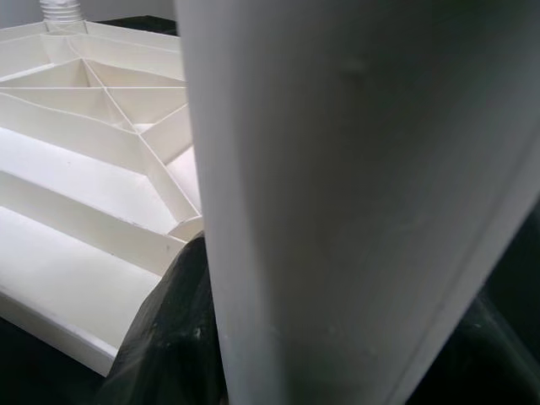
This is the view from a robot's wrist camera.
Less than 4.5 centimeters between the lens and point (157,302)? no
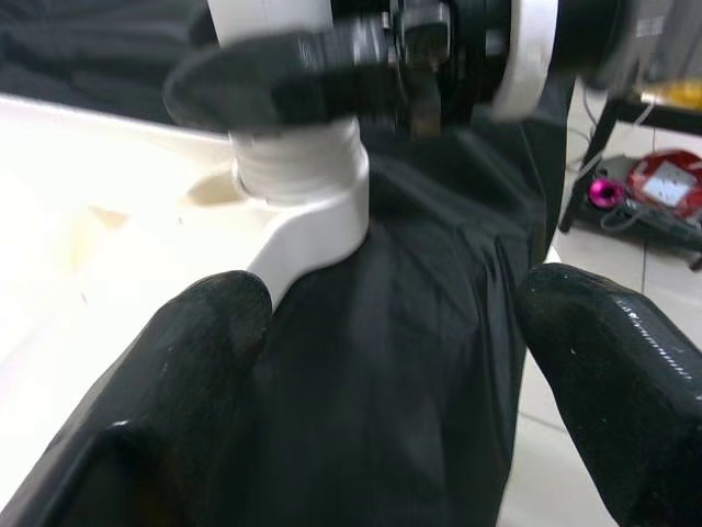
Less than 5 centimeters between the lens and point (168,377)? no
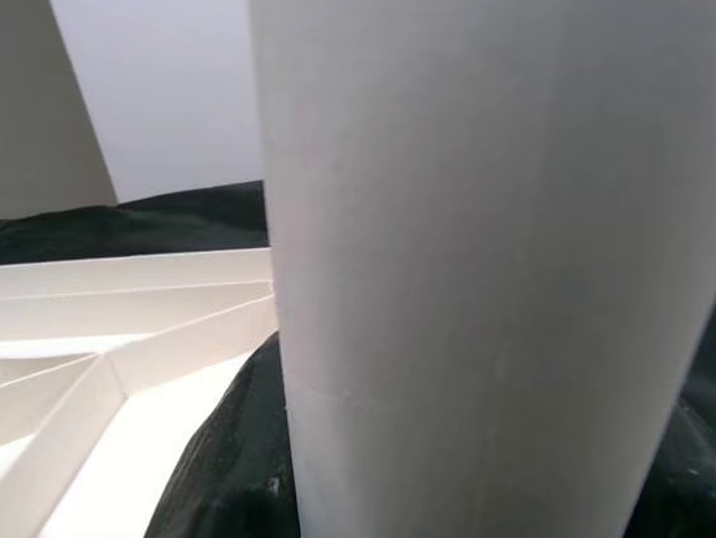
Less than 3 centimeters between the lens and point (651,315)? no
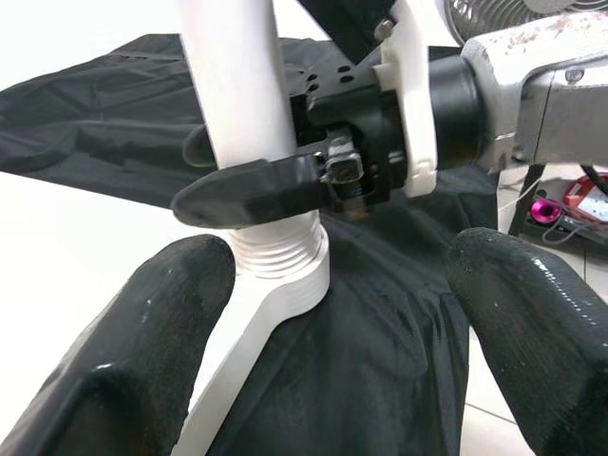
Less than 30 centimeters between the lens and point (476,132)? yes
